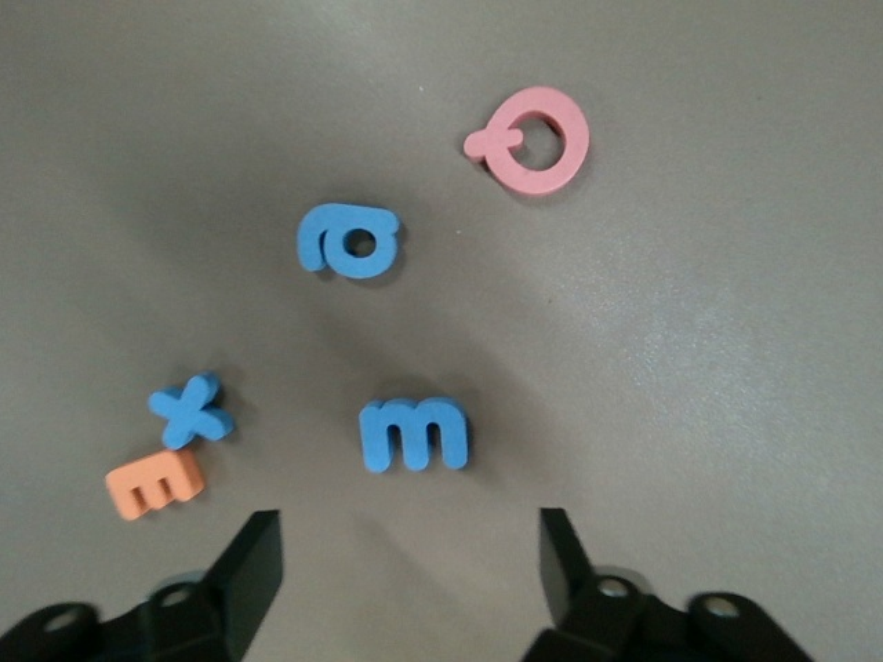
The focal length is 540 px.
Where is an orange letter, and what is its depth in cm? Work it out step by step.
Pixel: (156, 487)
Endpoints: (111, 498), (198, 467)
Apparent size = sqrt((198 - 111)^2 + (498 - 467)^2) = 92 px
Real size ≈ 3.4 cm
Distance = focal length * real size / apparent size = 540 * 3.4 / 92 = 20.0 cm
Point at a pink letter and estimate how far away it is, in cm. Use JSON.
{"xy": [530, 139], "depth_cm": 17.4}
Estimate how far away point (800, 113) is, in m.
0.17
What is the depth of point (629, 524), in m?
0.19
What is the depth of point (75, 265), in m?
0.19
